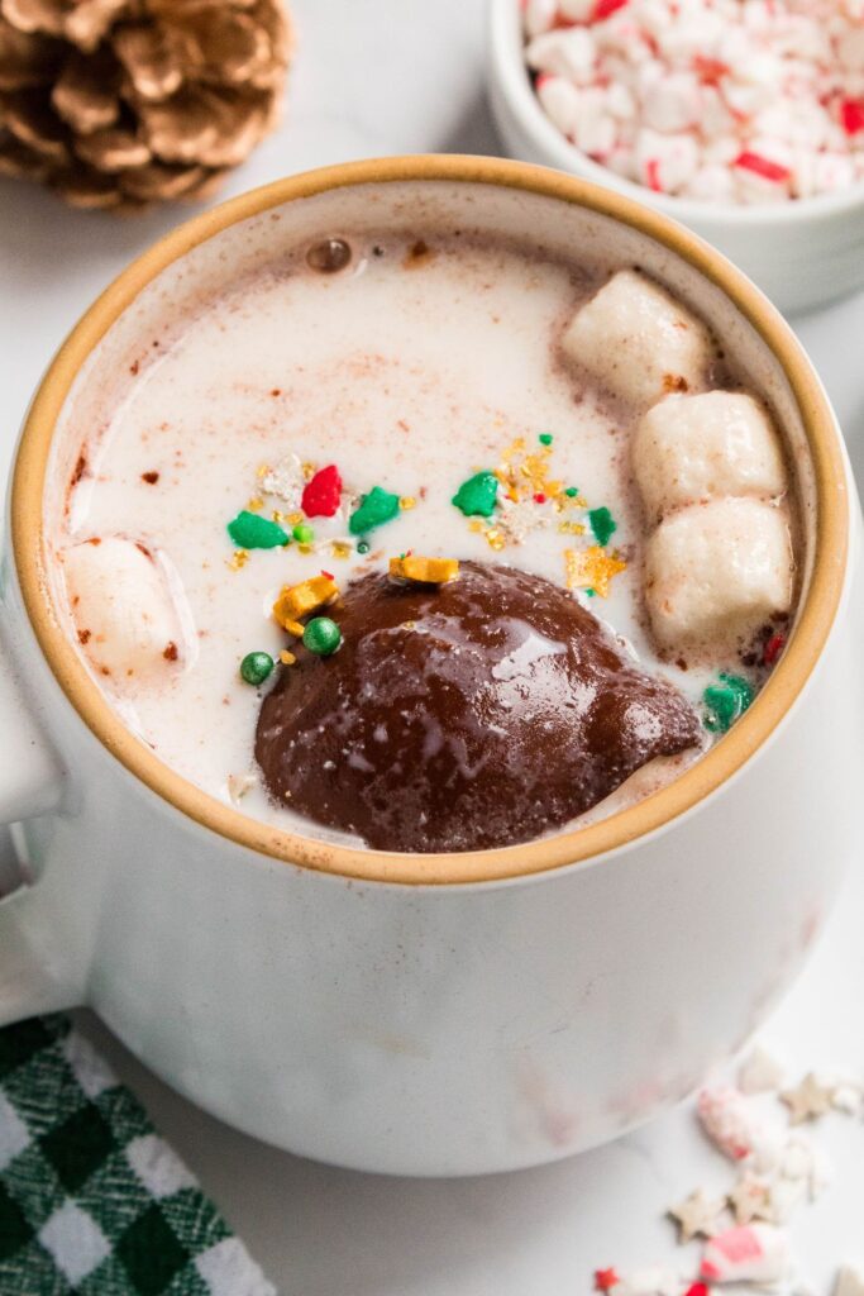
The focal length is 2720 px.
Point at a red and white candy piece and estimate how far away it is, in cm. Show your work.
Pixel: (746, 1254)
Edge pixels: (702, 1262), (788, 1248)
Apparent size = √((788 − 702)² + (1262 − 1248)²) = 87 px
Actual size ≈ 1.1 cm
Depth = focal length × actual size ÷ apparent size = 2720 × 1.1 ÷ 87 = 34.4 cm
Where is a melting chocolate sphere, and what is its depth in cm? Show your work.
Pixel: (462, 714)
Edge pixels: (259, 734), (679, 695)
Apparent size = √((679 − 259)² + (734 − 695)²) = 422 px
Actual size ≈ 4.4 cm
Depth = focal length × actual size ÷ apparent size = 2720 × 4.4 ÷ 422 = 28.4 cm
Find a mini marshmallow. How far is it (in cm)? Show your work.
Pixel: (705, 451)
Edge pixels: (633, 461), (778, 442)
Apparent size = √((778 − 633)² + (461 − 442)²) = 146 px
Actual size ≈ 1.7 cm
Depth = focal length × actual size ÷ apparent size = 2720 × 1.7 ÷ 146 = 31.7 cm
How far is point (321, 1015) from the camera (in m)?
0.287
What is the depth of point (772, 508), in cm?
30.5
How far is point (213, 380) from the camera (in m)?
0.321
